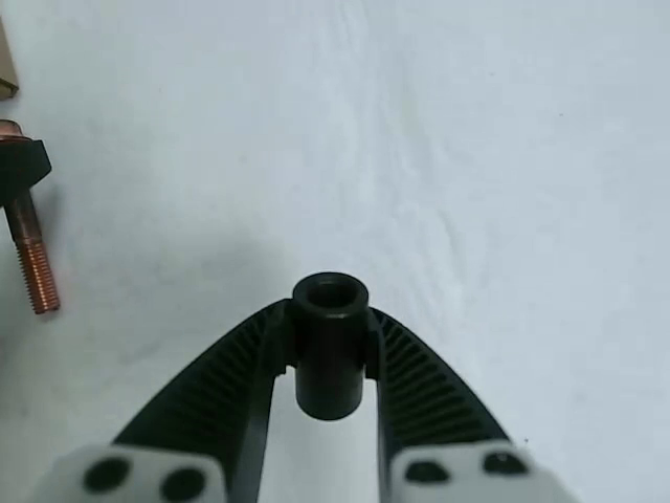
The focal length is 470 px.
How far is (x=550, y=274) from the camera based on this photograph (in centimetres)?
17.7

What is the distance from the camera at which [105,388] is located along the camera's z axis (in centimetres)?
19.0

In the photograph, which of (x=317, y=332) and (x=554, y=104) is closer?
(x=317, y=332)

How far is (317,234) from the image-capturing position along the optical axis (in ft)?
0.604

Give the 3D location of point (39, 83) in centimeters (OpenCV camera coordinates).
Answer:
(-12.4, -6.9, 19.2)

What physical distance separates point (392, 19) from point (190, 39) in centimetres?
8.0

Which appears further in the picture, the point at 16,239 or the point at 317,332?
the point at 16,239

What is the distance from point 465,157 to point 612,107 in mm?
56

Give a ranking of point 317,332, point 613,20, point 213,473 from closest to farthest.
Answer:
1. point 213,473
2. point 317,332
3. point 613,20

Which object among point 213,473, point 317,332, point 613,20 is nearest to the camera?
point 213,473

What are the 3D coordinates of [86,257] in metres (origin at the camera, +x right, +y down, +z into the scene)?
(-0.104, 0.002, 0.191)

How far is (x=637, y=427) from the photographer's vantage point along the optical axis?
0.574 feet

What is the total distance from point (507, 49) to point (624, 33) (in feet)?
0.141

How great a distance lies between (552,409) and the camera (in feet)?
0.582

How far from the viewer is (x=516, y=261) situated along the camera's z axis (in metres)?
0.178

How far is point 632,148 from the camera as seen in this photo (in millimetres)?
175

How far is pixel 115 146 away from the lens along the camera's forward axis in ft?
0.622

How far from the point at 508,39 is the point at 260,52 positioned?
0.095 meters

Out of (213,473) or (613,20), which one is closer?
(213,473)

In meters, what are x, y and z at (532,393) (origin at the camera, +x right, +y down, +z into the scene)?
(0.070, 0.053, 0.178)

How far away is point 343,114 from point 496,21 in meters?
0.067

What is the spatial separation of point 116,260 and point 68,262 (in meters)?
0.020

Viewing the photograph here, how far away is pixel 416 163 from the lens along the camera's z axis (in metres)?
0.181
